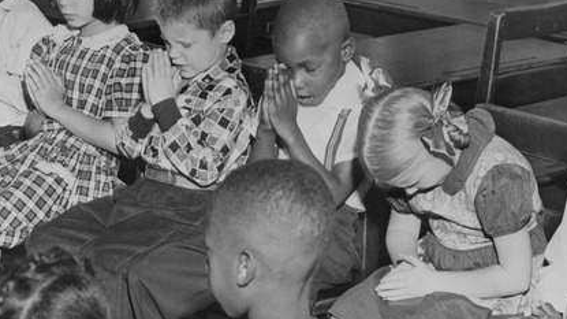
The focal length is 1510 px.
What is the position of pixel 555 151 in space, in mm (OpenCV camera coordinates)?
(543, -16, 3020)

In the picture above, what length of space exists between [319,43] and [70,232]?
0.70 metres

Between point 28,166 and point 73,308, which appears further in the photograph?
point 28,166

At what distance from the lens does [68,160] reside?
11.7 ft

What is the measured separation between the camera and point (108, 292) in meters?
3.19

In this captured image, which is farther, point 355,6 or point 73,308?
point 355,6

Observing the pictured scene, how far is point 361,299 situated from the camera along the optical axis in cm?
294

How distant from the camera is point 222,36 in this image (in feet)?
10.7

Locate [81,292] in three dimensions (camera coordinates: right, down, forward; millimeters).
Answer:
(-284, 186, 2108)

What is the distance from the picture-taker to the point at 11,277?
2106 millimetres

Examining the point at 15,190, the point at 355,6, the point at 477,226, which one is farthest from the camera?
the point at 355,6

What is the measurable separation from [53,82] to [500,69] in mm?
1259

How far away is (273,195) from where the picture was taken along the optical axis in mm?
2201

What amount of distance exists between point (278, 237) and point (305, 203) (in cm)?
7

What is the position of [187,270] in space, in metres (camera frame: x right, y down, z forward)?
(-0.20, 0.23, 3.14)

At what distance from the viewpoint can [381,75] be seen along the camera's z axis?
130 inches

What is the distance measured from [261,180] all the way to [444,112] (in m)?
0.68

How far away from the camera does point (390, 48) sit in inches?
164

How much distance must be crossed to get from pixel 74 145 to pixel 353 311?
0.96m

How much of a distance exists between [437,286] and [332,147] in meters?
0.48

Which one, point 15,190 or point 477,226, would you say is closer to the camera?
point 477,226

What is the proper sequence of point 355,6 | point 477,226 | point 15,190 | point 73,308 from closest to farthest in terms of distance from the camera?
1. point 73,308
2. point 477,226
3. point 15,190
4. point 355,6

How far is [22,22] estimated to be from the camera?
3.78 m
